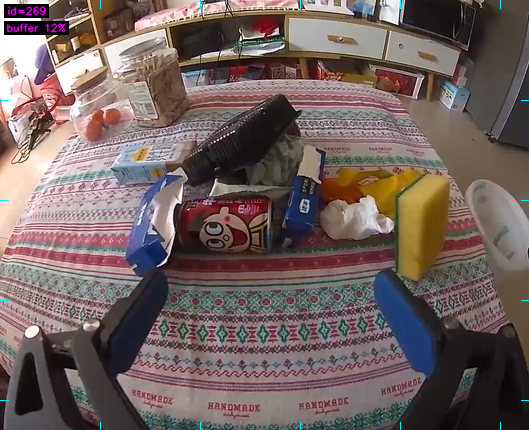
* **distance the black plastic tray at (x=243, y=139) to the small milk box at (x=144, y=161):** 14.9 centimetres.
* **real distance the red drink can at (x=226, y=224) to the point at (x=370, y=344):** 16.5 centimetres.
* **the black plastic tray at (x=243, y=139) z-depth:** 19.8 centimetres.
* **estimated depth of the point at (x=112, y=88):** 34.6 centimetres.
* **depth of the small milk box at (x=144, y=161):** 27.2 centimetres.
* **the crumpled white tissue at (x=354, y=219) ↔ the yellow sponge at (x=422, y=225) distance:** 6.3 centimetres.
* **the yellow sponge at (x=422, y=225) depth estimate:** 16.7 centimetres.
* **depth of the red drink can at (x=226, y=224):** 20.9 centimetres.
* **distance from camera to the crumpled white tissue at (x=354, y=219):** 21.1 centimetres.
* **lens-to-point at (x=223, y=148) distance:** 21.1 centimetres.
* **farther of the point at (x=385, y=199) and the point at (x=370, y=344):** The point at (x=385, y=199).
